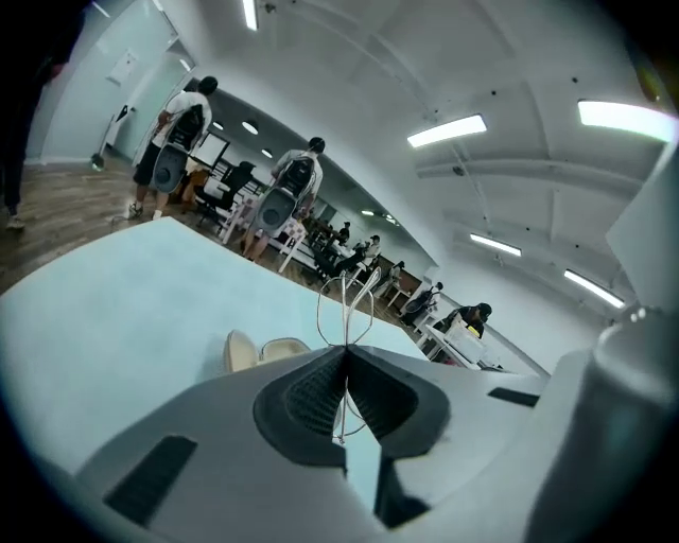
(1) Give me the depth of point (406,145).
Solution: 2.85 m
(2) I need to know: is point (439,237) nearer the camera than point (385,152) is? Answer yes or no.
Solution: no
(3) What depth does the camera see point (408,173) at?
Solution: 3.23 m
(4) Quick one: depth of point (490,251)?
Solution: 3.51 m
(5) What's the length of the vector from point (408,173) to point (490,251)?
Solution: 3.15 m
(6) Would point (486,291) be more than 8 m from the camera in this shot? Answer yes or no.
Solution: no
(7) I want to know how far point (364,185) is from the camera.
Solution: 3.09 m
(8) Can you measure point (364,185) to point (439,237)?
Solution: 2.81 m
